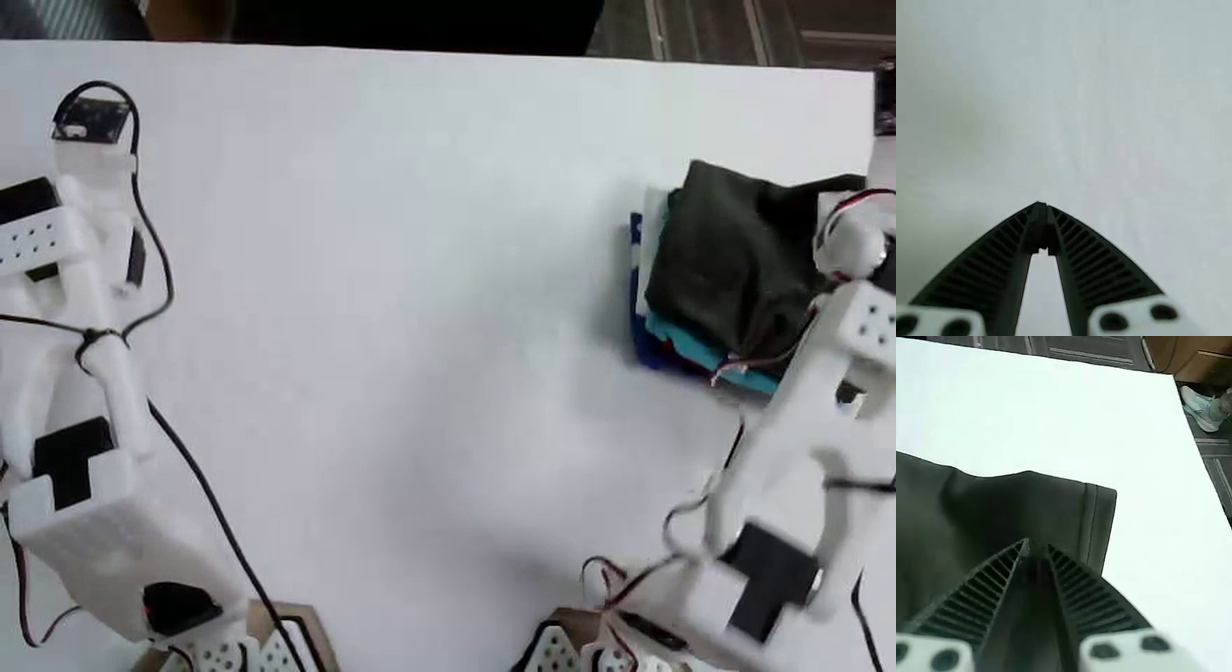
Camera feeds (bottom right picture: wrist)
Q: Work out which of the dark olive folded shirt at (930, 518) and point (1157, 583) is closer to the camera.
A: The dark olive folded shirt at (930, 518).
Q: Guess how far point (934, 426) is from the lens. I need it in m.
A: Roughly 0.302m.
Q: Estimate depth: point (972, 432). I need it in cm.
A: Roughly 31.4cm.
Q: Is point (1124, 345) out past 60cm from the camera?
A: Yes.
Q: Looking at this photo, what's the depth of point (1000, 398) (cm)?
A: Roughly 34.1cm.
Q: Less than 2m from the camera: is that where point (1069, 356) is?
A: Yes.
